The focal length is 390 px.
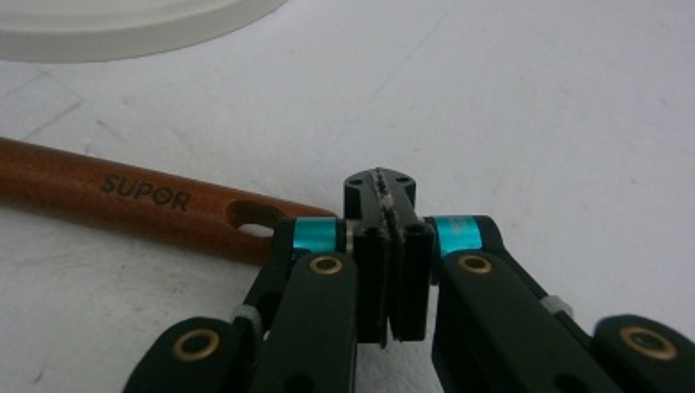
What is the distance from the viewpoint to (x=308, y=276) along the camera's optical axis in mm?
66

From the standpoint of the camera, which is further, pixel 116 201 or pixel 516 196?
pixel 516 196

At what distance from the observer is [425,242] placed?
0.073 m

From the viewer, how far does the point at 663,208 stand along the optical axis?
0.135 m

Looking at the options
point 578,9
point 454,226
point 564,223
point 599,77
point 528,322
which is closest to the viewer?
point 528,322

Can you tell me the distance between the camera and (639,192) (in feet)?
0.449

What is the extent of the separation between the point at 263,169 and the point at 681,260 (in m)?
0.134

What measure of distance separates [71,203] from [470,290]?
0.096 meters

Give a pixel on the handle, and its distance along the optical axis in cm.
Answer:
(111, 194), 9.5 cm

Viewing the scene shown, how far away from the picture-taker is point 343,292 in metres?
0.062

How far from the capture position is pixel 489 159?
0.441 ft

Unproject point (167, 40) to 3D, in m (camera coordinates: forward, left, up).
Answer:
(0.135, 0.065, 0.056)

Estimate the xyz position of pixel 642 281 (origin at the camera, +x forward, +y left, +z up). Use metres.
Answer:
(0.119, -0.089, -0.026)

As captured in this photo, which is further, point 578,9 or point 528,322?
point 578,9

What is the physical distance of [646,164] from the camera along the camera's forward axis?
0.144 m

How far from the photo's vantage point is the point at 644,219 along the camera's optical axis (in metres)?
0.131

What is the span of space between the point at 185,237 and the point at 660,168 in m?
0.165

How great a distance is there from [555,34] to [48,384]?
0.222m
